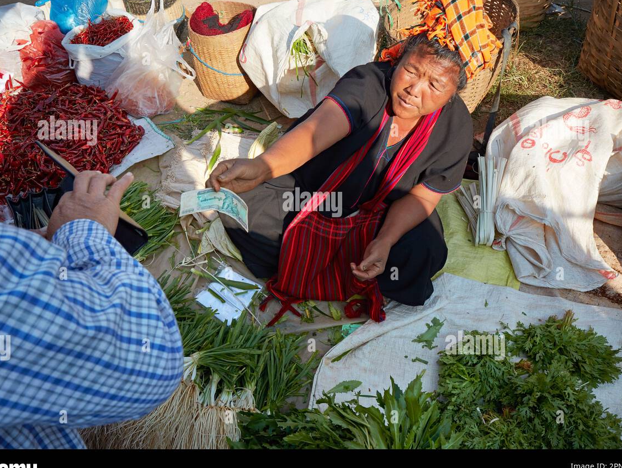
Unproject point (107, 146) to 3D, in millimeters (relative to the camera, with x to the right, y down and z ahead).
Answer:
(-1271, -550, 3144)

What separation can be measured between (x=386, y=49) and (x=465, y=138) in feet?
2.02

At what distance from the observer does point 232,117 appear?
3.66 m

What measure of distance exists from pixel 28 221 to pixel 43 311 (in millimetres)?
1550

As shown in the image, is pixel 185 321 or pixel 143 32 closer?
pixel 185 321

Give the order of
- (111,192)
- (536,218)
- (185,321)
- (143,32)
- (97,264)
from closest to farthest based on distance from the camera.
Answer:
1. (97,264)
2. (111,192)
3. (185,321)
4. (536,218)
5. (143,32)

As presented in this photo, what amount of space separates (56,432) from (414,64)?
1.93 meters

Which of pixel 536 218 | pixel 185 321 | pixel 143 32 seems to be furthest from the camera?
pixel 143 32

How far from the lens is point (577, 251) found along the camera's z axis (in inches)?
107

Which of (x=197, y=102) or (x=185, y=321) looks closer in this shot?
(x=185, y=321)

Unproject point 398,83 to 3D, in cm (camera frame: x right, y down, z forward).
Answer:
(41, -70, 233)

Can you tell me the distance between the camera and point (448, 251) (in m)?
2.88

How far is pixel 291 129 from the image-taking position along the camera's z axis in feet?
7.95

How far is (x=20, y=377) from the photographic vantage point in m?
1.01

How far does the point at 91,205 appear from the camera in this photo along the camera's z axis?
4.53ft

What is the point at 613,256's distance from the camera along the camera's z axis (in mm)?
2915

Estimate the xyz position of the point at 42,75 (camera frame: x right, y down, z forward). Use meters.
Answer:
(-1.89, -1.12, 3.54)

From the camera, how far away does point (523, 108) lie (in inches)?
123

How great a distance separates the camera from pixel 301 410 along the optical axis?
1811 mm

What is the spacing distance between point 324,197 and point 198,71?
69.8 inches

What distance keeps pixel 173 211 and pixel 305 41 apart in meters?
1.47

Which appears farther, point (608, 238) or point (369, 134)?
point (608, 238)

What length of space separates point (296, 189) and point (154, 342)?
1.62 m
